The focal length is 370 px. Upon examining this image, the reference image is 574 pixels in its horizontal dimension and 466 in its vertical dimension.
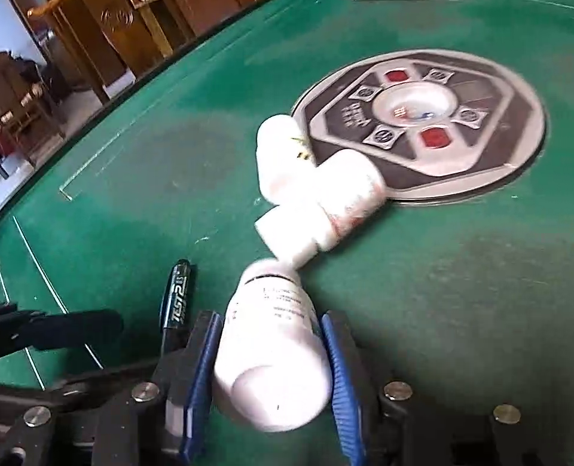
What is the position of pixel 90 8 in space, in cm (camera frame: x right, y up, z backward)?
(-61.9, 71.4, -88.5)

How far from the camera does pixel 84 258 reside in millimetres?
254

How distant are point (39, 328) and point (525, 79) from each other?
0.370m

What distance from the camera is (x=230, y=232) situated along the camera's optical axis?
0.222 meters

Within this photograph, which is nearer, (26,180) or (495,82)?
(495,82)

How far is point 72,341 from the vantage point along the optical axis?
0.166 metres

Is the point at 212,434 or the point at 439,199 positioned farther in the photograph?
the point at 439,199

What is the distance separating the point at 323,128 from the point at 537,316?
192mm

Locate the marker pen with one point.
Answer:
(178, 294)

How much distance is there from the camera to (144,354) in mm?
182

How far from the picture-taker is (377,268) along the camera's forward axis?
0.174m

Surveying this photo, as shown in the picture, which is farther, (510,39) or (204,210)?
(510,39)

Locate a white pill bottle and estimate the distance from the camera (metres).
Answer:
[274,360], 0.093 metres

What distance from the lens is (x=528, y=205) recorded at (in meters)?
0.166

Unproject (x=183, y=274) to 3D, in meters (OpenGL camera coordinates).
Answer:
(-0.058, -0.024, -0.200)

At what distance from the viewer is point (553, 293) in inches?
5.24

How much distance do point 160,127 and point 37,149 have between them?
335.0cm

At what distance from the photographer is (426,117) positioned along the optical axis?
233mm

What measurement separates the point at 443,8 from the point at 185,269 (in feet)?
1.361
